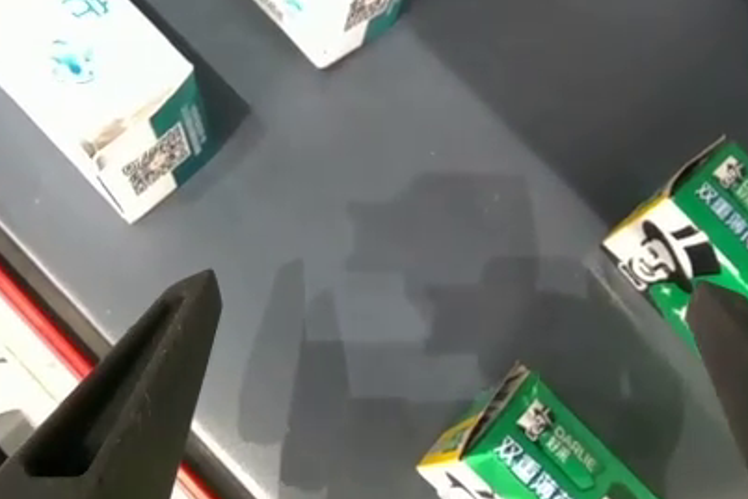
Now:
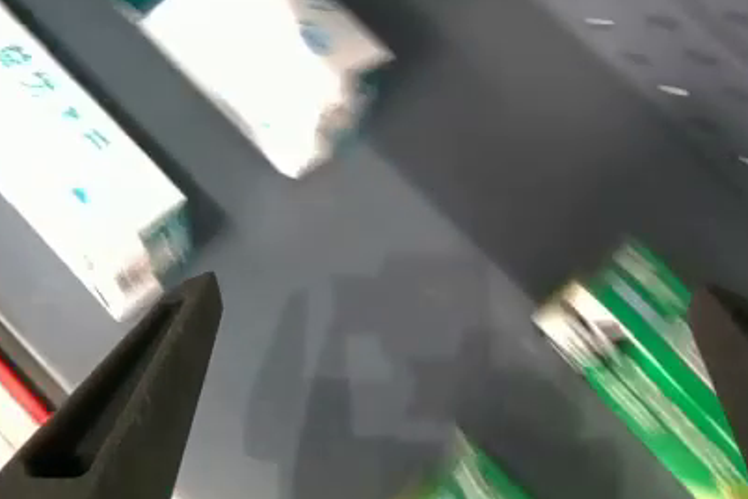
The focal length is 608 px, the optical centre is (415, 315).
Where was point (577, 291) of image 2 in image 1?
[657, 201]
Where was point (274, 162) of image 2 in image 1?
[301, 48]
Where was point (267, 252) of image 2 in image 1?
[296, 156]
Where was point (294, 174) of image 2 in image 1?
[324, 62]
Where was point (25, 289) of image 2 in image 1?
[27, 194]
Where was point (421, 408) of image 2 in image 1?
[469, 335]
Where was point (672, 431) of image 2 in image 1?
out of view
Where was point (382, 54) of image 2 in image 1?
out of view
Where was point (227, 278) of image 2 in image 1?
[252, 185]
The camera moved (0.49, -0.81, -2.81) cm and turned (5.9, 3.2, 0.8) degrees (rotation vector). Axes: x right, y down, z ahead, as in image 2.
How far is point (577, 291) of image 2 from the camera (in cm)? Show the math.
Same point in image 1: (657, 201)
Lens distortion: small
With the camera's turn undone = (657, 201) rotated by (-5.9, -3.2, -0.8) degrees = (614, 263)
Parallax in x = 614 - 577 = 37 px
Pixels from centre = 614 - 415 = 199 px
Depth = (focal length × move right - pixels from centre × move ahead) / parallax = (608 × 0.49 - 199 × (-2.81)) / 37 = (297.92 - (-559.19)) / 37 = 857.11 / 37 = 23.2 cm
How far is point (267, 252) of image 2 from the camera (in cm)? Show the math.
Same point in image 1: (296, 156)
Lens distortion: small
With the camera's turn undone = (296, 156) rotated by (-5.9, -3.2, -0.8) degrees = (261, 222)
Parallax in y = 222 - 252 = -30 px
Pixels from centre = 222 - 315 = -93 px
Depth = (focal length × move down - pixels from centre × move ahead) / parallax = (608 × (-0.81) - (-93) × (-2.81)) / (-30) = (-492.48 - 261.33) / (-30) = -753.81 / (-30) = 25.1 cm
